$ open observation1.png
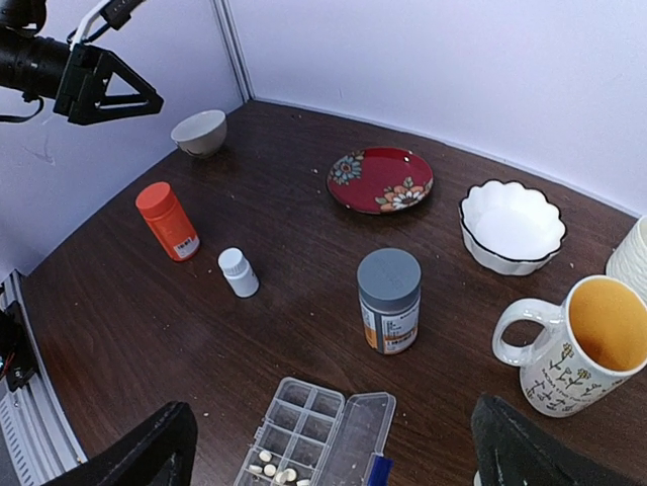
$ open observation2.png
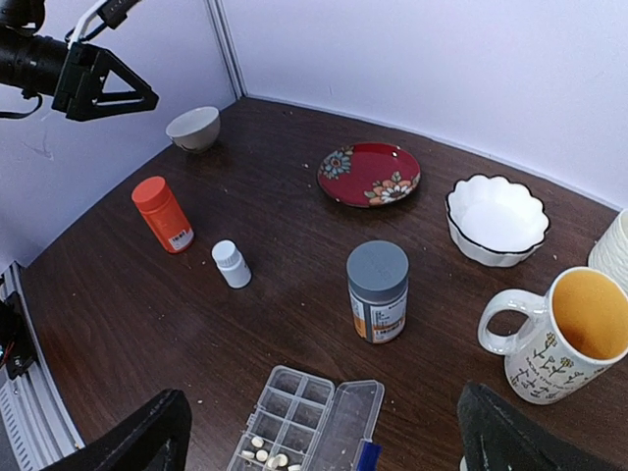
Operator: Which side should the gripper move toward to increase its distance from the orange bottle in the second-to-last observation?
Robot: right
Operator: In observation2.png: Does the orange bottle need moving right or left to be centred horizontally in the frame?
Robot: right
